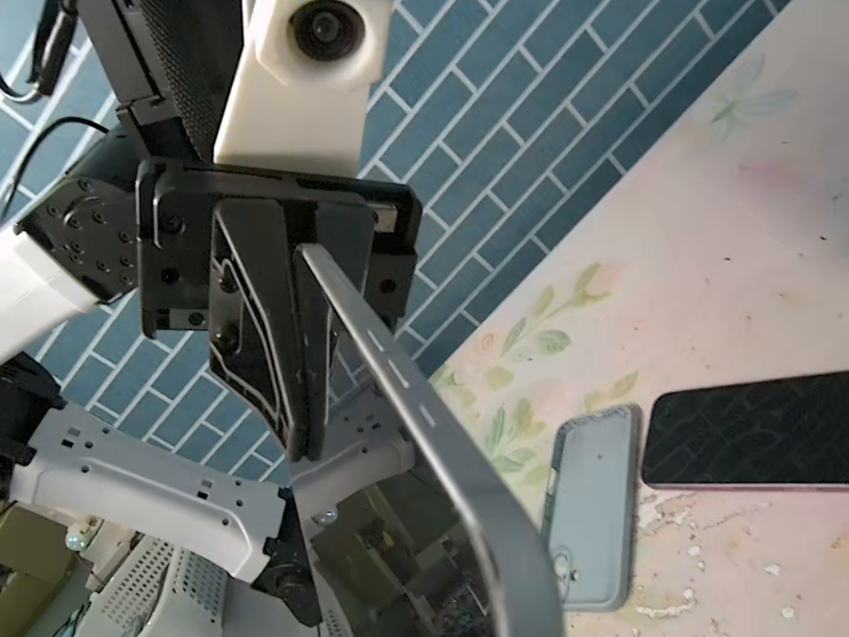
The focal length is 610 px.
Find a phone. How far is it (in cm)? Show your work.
Position in the image: (797, 431)
Edges: (768, 487), (769, 381)
Apparent size = √((769 − 768)² + (487 − 381)²) = 106 px
Real size ≈ 6.9 cm
Distance = focal length × real size / apparent size = 610 × 6.9 / 106 = 39.7 cm
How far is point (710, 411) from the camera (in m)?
0.428
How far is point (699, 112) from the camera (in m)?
0.636
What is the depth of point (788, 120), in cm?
53.2
